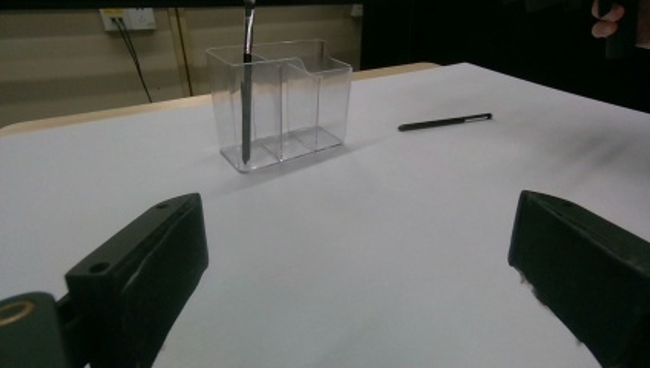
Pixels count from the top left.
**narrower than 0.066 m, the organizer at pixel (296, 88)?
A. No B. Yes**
A

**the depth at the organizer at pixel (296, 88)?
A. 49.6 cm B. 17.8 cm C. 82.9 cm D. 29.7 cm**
D

